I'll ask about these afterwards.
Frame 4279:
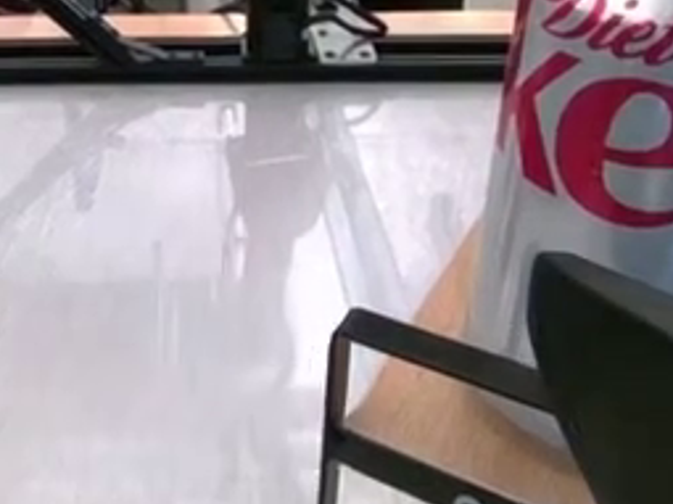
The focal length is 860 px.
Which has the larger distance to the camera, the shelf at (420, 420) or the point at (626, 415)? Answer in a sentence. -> Of the shelf at (420, 420) and the point at (626, 415), the more remote from the camera is the shelf at (420, 420).
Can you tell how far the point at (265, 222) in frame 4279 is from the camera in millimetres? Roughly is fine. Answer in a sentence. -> The estimated depth of the point at (265, 222) in frame 4279 from the camera is 592 mm.
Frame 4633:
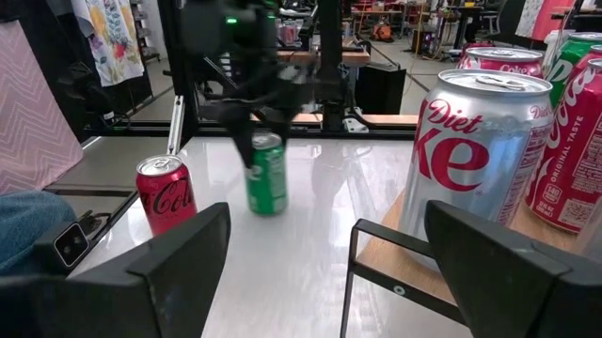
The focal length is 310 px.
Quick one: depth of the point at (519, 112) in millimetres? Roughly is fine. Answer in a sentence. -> The point at (519, 112) is at a depth of 144 mm.
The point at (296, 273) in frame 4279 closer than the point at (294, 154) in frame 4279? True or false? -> True
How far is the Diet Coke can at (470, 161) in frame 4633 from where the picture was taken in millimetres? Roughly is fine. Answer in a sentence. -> The distance from the camera to the Diet Coke can at (470, 161) in frame 4633 is 156 mm.
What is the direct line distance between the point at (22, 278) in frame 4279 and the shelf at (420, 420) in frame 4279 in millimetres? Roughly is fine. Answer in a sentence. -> The distance from the point at (22, 278) in frame 4279 to the shelf at (420, 420) in frame 4279 is 366 mm.
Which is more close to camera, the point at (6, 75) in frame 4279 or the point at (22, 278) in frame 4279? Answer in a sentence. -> Depth-wise, of the point at (6, 75) in frame 4279 and the point at (22, 278) in frame 4279, the nearer is the point at (22, 278) in frame 4279.
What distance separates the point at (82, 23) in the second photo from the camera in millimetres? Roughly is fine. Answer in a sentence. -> The distance between the camera and the point at (82, 23) in the second photo comes out to 3262 mm.
